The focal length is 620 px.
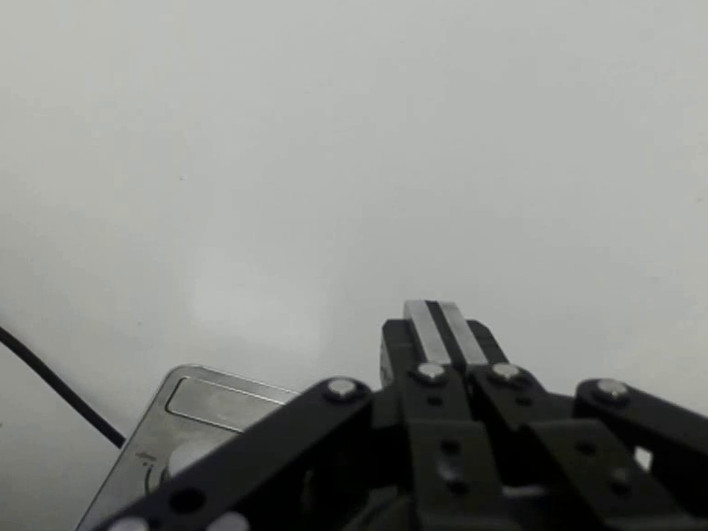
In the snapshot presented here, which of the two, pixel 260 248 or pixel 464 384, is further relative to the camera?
pixel 260 248

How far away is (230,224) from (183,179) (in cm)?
3.2

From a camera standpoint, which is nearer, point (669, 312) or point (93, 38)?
point (93, 38)

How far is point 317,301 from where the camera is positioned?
32.3 cm

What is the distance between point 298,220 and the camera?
30.2 cm

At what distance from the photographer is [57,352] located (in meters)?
0.361

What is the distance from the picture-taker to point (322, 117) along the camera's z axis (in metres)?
0.276

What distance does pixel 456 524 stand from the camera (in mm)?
79

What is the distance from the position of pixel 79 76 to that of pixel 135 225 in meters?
0.076

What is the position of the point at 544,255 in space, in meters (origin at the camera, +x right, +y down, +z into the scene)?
(0.087, -0.005, 0.296)

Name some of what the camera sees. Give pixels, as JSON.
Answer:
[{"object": "knob", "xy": [192, 455]}]

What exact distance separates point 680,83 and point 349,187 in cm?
13.9

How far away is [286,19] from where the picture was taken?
0.847 feet

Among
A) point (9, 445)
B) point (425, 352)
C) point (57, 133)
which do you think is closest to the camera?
point (425, 352)

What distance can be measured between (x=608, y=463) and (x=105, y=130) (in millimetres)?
267

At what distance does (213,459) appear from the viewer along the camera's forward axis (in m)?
0.097

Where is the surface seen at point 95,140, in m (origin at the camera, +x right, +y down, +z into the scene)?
(-0.125, -0.060, 0.294)

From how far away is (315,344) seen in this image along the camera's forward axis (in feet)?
1.106
